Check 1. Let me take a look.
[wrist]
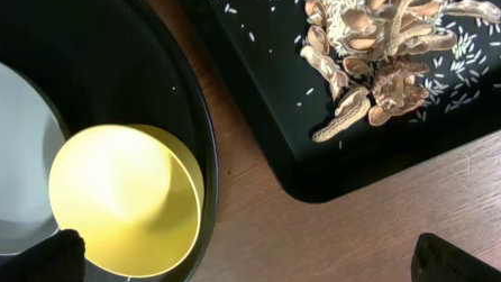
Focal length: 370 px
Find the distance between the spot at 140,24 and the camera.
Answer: 27.0 centimeters
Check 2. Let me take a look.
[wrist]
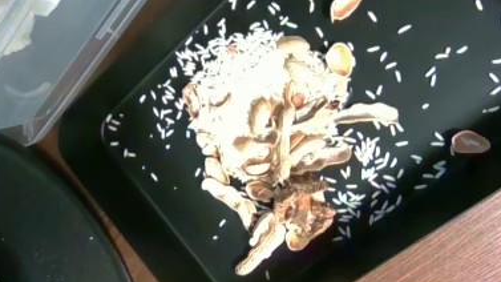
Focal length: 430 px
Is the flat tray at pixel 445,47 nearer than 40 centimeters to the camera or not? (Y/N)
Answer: Y
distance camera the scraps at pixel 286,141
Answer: 26.5 centimeters
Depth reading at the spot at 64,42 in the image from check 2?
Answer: 29.4 centimeters
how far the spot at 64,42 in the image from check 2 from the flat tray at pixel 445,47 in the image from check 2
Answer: 24.4 centimeters
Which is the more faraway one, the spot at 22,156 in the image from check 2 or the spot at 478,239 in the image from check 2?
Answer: the spot at 22,156 in the image from check 2
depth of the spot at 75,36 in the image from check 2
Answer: 29.3 centimeters
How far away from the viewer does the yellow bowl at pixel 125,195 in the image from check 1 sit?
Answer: 31.3 centimeters
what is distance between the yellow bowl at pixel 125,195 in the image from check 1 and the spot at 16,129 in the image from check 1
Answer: 11.4 centimeters
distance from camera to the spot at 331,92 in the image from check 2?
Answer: 26.7 centimeters
